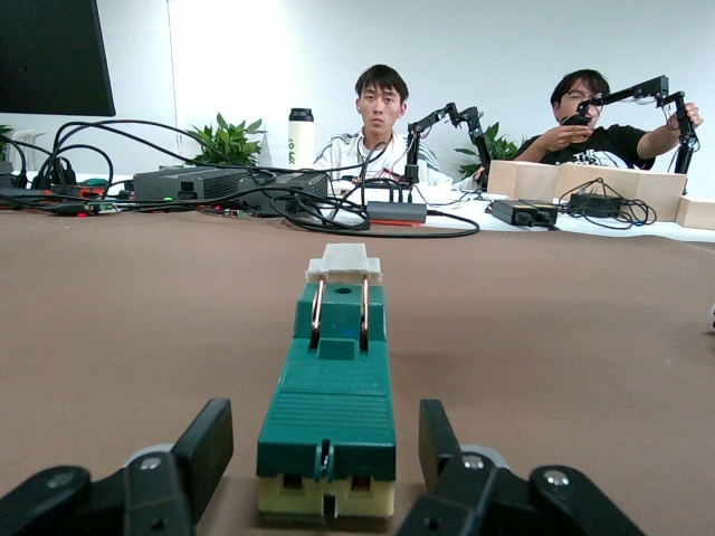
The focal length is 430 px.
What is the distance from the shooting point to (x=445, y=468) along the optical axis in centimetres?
11.4

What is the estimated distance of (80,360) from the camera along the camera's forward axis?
0.759ft

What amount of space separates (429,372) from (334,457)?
0.368 feet

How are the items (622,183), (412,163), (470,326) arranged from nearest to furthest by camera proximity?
(470,326) < (622,183) < (412,163)

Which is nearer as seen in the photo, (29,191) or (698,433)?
(698,433)

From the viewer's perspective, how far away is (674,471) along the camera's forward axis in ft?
0.547

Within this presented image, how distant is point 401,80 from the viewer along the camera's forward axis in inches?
65.21

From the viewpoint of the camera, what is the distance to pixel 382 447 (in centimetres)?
13.1

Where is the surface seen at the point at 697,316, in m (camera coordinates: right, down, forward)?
(0.261, 0.034, 0.332)

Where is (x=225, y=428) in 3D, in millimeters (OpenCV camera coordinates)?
(-47, 54, 149)

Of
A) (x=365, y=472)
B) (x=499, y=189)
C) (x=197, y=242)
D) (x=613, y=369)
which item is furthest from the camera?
(x=499, y=189)

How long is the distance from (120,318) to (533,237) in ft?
1.685

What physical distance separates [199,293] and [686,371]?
0.328 meters

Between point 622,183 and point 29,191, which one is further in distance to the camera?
point 622,183

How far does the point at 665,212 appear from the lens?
84.6 cm

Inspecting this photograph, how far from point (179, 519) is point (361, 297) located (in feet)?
0.426

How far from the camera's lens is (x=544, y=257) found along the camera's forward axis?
496 millimetres

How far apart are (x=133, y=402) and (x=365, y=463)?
0.407 feet

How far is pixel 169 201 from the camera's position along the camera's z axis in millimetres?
652

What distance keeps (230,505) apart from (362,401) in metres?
0.055

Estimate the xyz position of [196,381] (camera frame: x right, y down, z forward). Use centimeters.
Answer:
(-8.3, 5.4, 21.6)

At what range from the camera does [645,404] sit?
0.692 ft

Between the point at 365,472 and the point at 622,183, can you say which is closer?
the point at 365,472
